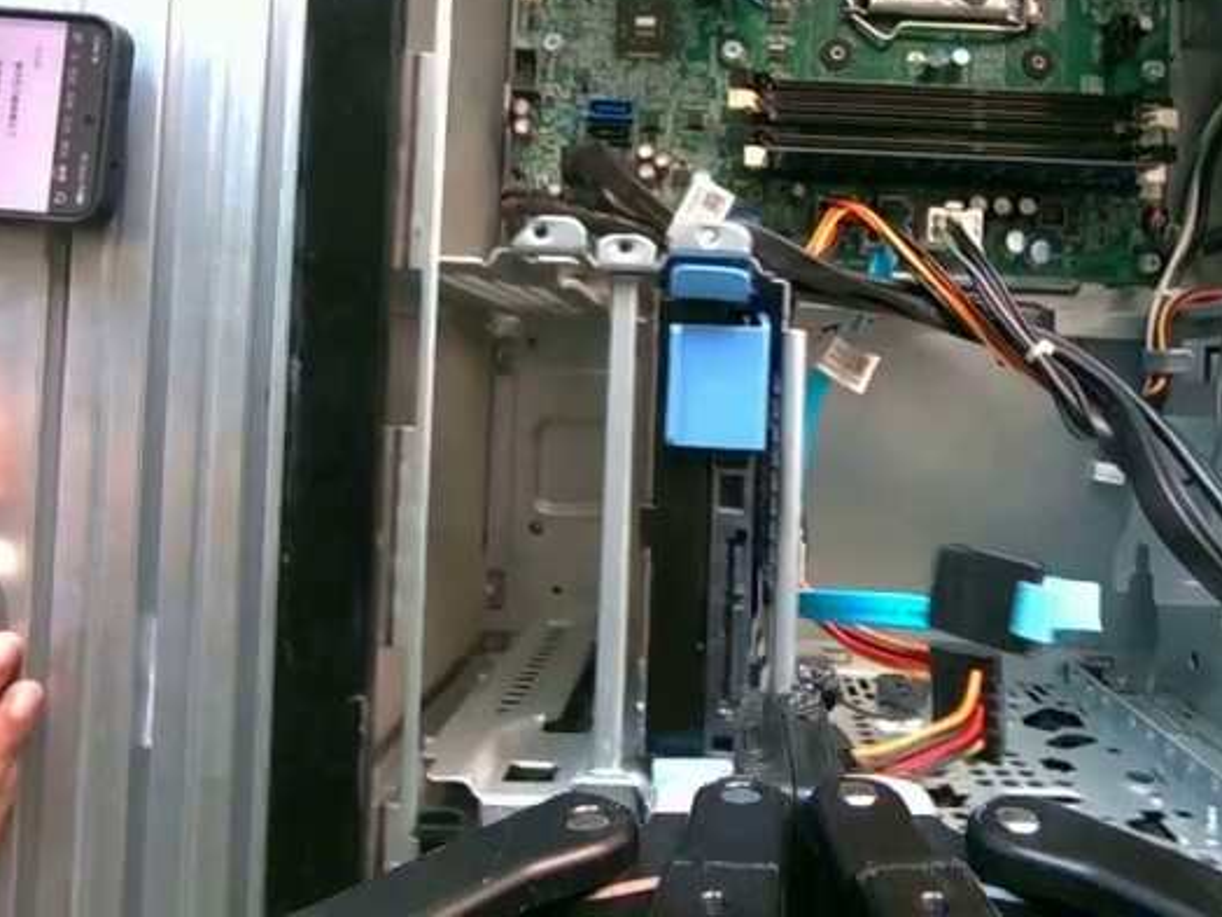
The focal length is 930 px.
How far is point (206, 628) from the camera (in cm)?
35.1
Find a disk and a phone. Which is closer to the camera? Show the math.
Disk: at (726, 495), depth ≈ 20.3 cm
Phone: at (52, 113), depth ≈ 34.1 cm
Compare the depths: 20.3 < 34.1
Closer to the camera: disk
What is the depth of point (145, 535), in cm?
35.2
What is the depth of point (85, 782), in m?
0.35
